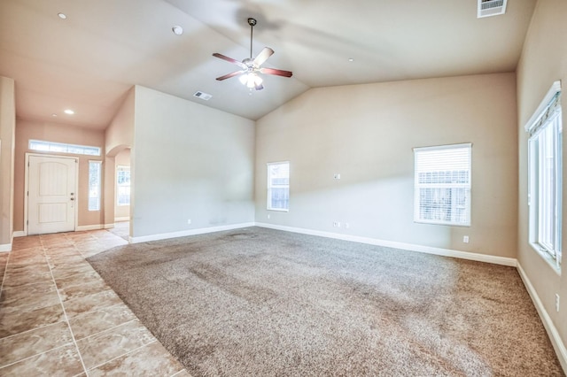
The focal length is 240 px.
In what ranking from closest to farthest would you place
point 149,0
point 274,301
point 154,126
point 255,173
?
point 274,301, point 149,0, point 154,126, point 255,173

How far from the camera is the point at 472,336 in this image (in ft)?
6.84

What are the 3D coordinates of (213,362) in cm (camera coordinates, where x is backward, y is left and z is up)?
(-174, 50, -126)

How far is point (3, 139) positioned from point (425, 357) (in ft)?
23.9

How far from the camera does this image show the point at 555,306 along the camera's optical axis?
2051 mm

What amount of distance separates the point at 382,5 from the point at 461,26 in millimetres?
1134

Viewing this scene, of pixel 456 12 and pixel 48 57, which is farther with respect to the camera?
pixel 48 57

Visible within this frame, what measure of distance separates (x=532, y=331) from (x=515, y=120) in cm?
352

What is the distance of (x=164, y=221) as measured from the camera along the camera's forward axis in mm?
5910

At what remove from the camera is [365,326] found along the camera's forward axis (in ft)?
7.29

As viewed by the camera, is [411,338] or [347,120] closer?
[411,338]

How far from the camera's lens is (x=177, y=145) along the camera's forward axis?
6.18 meters

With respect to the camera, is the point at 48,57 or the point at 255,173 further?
the point at 255,173

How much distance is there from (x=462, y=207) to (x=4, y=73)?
29.2ft

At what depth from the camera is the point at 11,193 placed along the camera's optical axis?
15.5 ft

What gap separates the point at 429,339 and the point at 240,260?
9.79 ft

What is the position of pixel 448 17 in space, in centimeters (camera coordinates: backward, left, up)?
(-303, -209, 217)

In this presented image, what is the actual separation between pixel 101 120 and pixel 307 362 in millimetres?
8118

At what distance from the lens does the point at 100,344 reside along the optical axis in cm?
196

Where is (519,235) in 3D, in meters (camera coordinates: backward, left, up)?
(-3.83, -3.79, -0.76)

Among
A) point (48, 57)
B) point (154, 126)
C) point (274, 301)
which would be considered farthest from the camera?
point (154, 126)

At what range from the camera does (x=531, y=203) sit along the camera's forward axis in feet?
10.4

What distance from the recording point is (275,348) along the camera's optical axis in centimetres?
189
